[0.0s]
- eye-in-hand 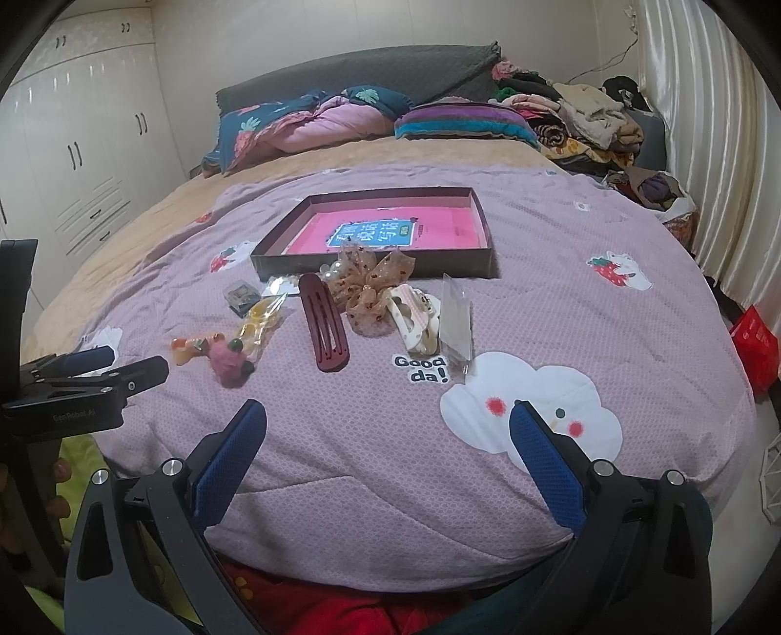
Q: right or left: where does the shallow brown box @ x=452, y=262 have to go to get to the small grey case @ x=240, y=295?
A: left
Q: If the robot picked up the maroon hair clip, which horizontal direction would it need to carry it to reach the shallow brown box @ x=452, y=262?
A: right
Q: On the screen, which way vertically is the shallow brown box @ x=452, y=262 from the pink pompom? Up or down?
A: up
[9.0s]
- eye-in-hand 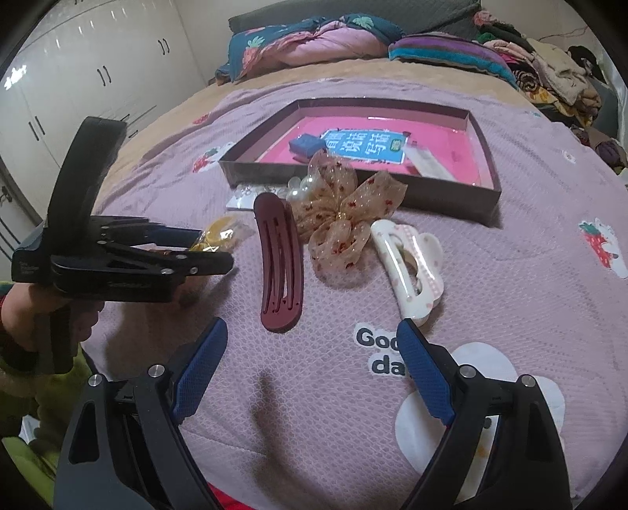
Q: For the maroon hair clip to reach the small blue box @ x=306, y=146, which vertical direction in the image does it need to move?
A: up
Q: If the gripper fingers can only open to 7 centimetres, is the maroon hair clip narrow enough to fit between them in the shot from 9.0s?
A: yes
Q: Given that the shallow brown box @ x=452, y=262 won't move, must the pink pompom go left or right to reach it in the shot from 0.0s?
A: right
